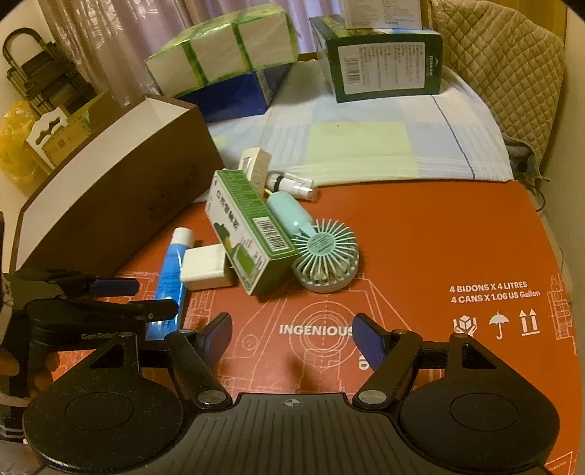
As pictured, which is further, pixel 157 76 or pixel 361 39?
pixel 157 76

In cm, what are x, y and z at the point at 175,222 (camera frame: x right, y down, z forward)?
(-15.8, -4.2, 34.7)

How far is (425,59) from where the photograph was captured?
332mm

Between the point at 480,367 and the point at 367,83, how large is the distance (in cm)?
46.0

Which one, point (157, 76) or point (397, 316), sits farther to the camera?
point (157, 76)

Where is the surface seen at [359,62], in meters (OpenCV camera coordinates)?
(0.109, -0.307, 0.352)

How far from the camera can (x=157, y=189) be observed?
12.09 inches

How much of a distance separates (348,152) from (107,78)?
6.192ft

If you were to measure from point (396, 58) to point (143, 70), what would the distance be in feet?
5.34

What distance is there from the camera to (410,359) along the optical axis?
0.244 ft

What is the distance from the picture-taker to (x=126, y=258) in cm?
32.4

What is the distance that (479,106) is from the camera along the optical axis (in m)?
0.35

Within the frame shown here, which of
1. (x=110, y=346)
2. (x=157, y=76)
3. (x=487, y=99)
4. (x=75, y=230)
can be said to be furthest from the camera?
(x=487, y=99)

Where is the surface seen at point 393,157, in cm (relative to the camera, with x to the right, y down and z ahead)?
(13.1, -12.2, 31.9)

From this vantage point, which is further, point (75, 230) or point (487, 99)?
point (487, 99)

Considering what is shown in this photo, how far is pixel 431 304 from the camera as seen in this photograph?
0.22m

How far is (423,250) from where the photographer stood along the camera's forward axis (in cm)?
24.6

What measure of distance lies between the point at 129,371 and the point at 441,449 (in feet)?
0.26

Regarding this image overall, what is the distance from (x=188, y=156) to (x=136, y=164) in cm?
7.1

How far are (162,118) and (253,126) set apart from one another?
183 millimetres

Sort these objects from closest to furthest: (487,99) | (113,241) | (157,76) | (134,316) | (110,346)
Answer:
1. (110,346)
2. (134,316)
3. (113,241)
4. (157,76)
5. (487,99)

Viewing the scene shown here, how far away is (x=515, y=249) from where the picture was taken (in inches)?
8.58

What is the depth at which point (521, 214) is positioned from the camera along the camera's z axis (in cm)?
23.6
